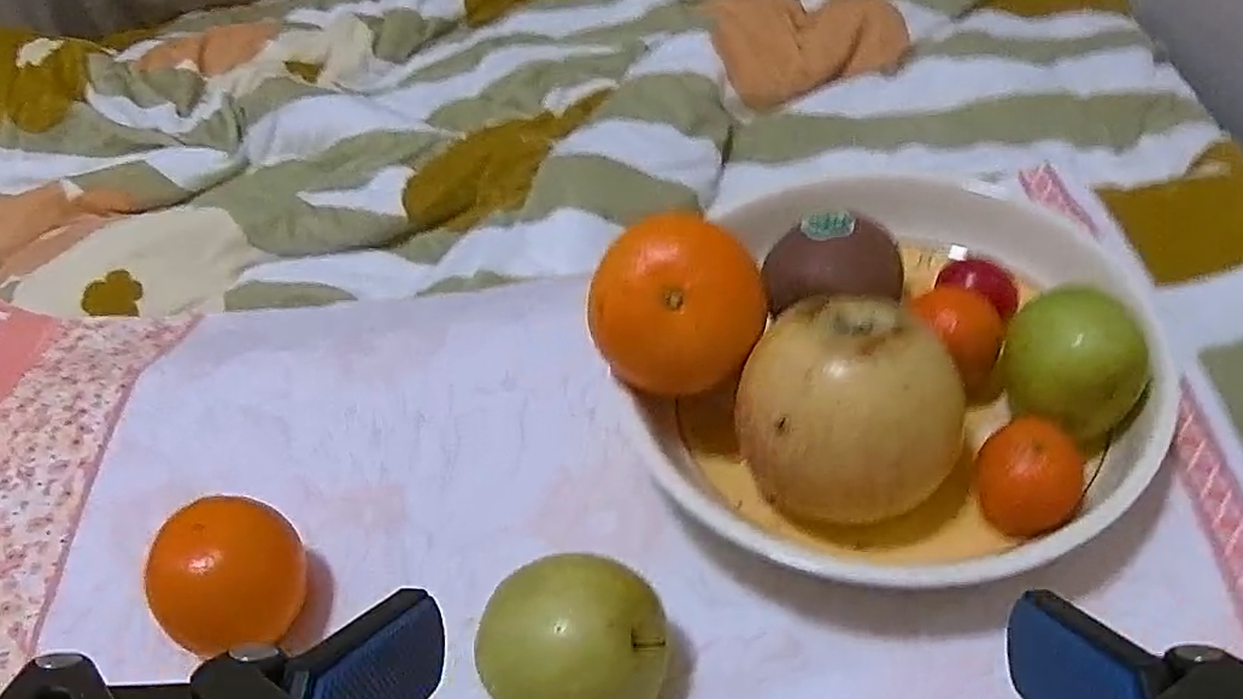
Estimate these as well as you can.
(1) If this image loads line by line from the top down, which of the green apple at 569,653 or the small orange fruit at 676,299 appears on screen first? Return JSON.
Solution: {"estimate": "the small orange fruit"}
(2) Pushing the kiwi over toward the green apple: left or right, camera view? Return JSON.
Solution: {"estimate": "left"}
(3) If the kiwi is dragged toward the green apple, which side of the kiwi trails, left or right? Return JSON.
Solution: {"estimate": "right"}
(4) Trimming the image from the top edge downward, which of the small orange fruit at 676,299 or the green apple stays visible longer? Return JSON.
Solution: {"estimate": "the green apple"}
